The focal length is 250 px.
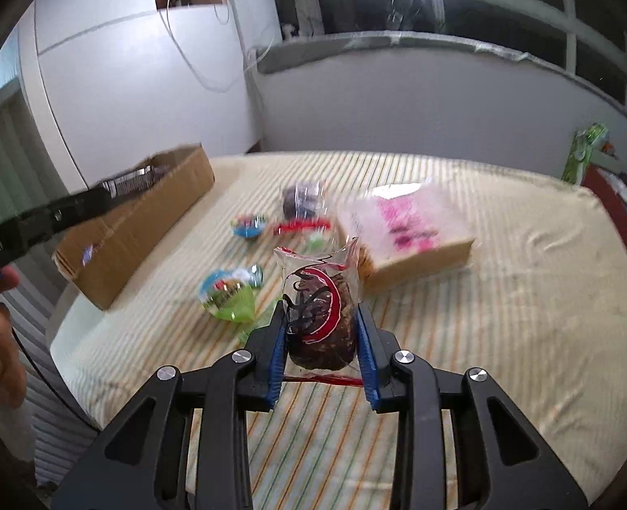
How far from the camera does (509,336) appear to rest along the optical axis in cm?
13.1

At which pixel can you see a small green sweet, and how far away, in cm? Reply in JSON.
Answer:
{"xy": [316, 241], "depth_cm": 21.8}

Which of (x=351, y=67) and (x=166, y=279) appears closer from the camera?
(x=166, y=279)

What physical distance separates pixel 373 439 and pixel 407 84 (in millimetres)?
743

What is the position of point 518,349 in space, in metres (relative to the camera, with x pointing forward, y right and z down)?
(0.123, 0.142, 0.068)

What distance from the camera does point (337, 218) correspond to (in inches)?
7.80

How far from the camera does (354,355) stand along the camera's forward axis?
100 mm

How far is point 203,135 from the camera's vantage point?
21.80 inches

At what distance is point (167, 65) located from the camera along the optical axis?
368mm

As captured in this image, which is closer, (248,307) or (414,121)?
(248,307)

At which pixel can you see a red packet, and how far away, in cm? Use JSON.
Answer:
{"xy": [301, 227], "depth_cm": 22.7}

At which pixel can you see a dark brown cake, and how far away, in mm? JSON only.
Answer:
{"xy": [322, 313], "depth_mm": 105}

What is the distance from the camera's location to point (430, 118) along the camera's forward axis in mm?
587

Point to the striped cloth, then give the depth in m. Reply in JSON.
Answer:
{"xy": [500, 313], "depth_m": 0.145}

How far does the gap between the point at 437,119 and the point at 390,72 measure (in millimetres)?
190

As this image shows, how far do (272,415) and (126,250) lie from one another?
0.228 metres

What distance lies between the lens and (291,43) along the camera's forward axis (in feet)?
1.739

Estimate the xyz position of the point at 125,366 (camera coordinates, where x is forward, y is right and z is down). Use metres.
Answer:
(0.161, -0.169, 0.101)

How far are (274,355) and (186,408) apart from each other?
0.038 m

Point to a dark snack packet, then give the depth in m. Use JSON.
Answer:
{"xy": [303, 200], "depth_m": 0.243}

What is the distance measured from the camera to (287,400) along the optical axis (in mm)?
138

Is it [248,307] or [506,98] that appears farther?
[506,98]
